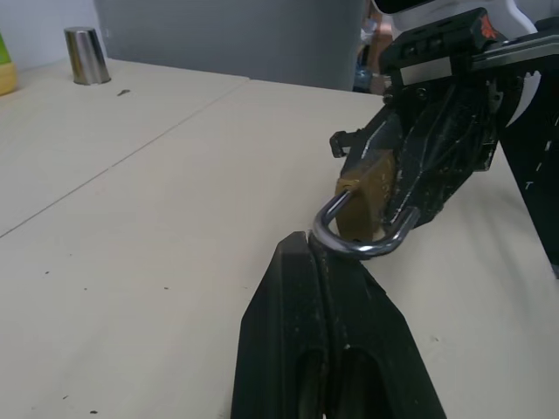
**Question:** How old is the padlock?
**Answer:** Can't tell from the photo

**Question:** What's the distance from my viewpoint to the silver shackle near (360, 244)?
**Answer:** About 7.9 cm

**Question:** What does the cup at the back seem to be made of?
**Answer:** It seems to be made of shiny metal.

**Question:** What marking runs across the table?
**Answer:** A thin dark line

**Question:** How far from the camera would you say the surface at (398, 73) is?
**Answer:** About 13.1 cm

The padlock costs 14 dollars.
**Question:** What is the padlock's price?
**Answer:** 14 dollars

